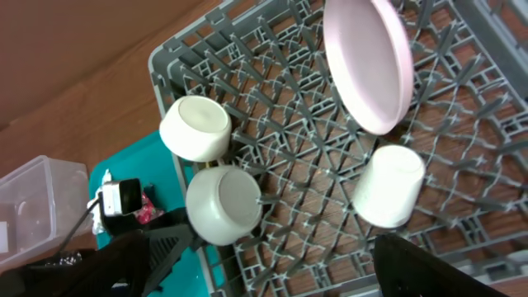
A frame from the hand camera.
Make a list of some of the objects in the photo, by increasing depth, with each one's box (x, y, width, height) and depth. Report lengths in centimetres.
white cup: [351, 145, 75, 84], 30.1 cm
pink plate: [323, 0, 90, 134], 33.4 cm
white cup: [159, 96, 73, 67], 40.1 cm
gray plastic dish rack: [148, 0, 380, 296], 48.5 cm
teal mat: [89, 132, 120, 165], 57.7 cm
clear plastic container: [0, 156, 88, 114], 68.3 cm

